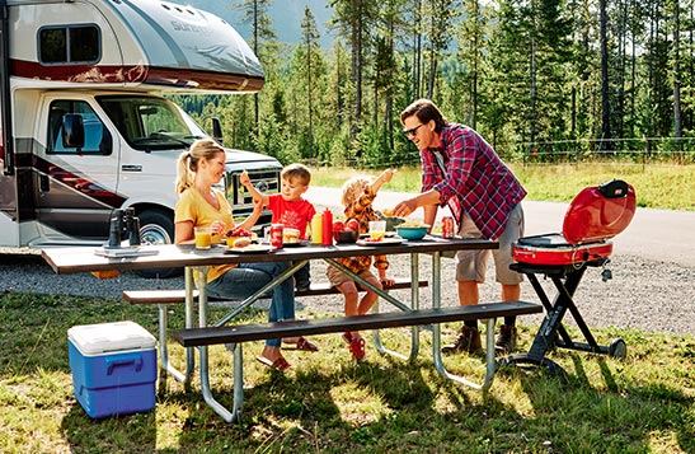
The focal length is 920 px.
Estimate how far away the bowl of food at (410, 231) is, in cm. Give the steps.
Edges: (395, 229), (429, 229)
Real span ~ 21.6 cm
Span in the image = 429 - 395 = 34 px
Distance = focal length * real span / span in the image = 920 * 21.6 / 34 = 584.5 cm
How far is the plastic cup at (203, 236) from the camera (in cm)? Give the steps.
Edges: (203, 227), (203, 249)
Real span ~ 12.9 cm
Span in the image = 249 - 227 = 22 px
Distance = focal length * real span / span in the image = 920 * 12.9 / 22 = 539.5 cm
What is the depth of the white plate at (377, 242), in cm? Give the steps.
Edges: (356, 242), (404, 241)
Real span ~ 29.8 cm
Span in the image = sqrt((404 - 356)**2 + (242 - 241)**2) = 48 px
Distance = focal length * real span / span in the image = 920 * 29.8 / 48 = 571.2 cm
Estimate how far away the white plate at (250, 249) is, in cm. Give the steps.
Edges: (225, 249), (276, 248)
Real span ~ 29.1 cm
Span in the image = sqrt((276 - 225)**2 + (249 - 248)**2) = 51 px
Distance = focal length * real span / span in the image = 920 * 29.1 / 51 = 524.9 cm
